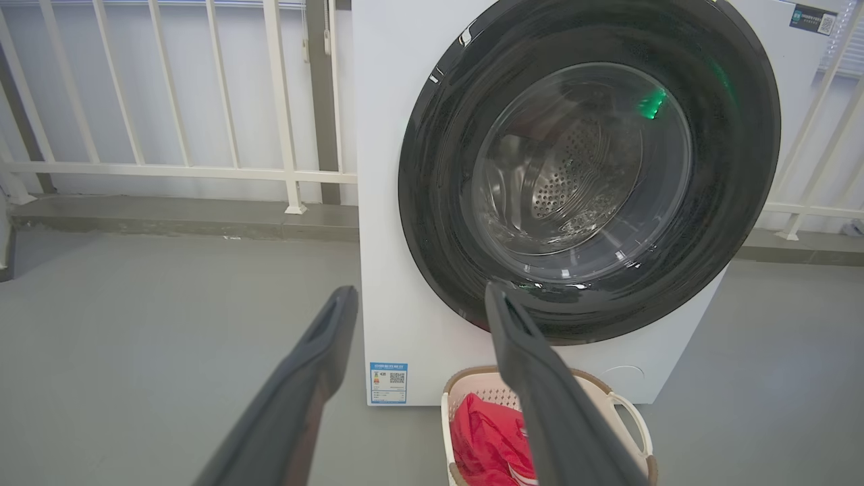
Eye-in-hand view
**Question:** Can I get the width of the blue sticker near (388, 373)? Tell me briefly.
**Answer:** roughly 2.4 inches

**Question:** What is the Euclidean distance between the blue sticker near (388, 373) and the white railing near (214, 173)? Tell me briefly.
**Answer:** Around 36.1 inches, point to point.

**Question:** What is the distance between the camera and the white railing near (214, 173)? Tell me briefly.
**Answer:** That's 42.0 inches.

